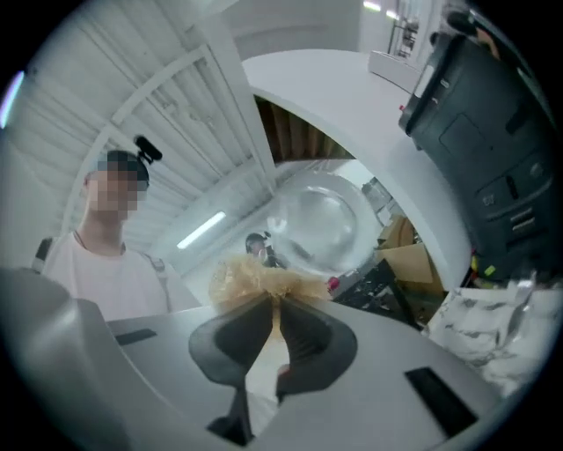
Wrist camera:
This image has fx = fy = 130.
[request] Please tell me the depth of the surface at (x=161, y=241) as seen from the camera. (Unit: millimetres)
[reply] 2043
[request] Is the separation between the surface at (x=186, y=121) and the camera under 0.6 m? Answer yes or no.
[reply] no
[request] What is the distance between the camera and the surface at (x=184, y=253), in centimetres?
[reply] 284.3
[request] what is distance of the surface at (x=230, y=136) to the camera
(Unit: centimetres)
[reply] 151.5
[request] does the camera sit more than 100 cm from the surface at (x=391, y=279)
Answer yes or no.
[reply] no
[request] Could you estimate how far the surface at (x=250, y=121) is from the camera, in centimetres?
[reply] 126.4
